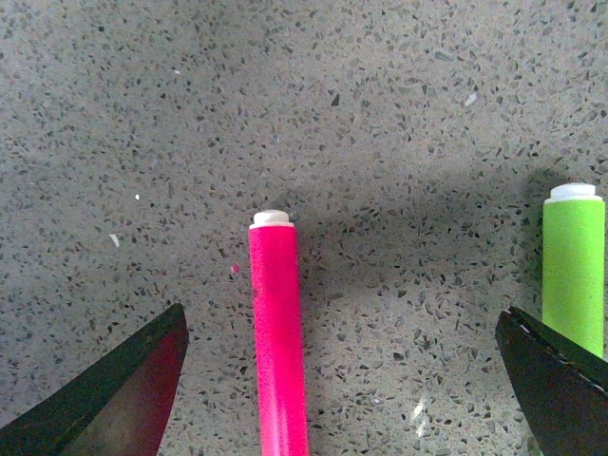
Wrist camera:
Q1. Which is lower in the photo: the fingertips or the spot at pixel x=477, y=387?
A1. the spot at pixel x=477, y=387

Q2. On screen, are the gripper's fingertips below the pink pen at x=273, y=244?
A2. yes

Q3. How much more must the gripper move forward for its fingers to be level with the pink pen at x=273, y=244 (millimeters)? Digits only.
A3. 26

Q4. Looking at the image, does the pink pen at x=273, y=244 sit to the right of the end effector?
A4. no

